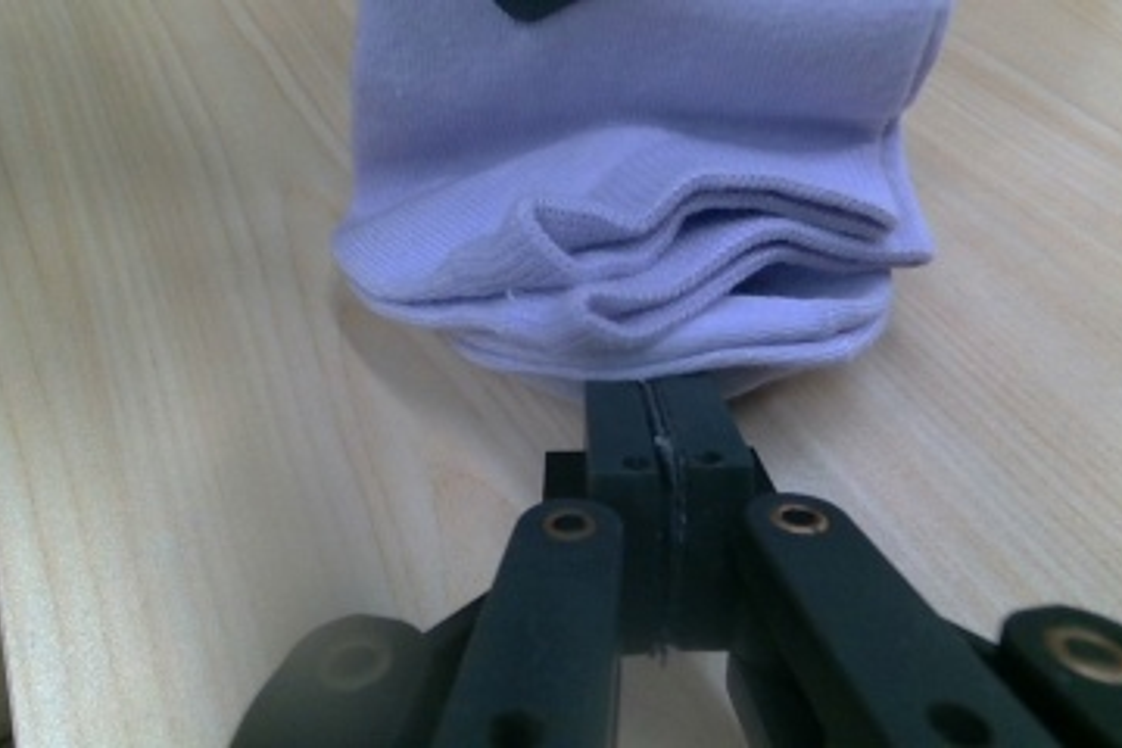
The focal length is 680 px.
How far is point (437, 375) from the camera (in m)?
0.125
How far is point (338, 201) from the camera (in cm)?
15.1
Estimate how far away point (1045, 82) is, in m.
0.156
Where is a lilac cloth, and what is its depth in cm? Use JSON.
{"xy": [634, 213], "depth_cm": 8.5}
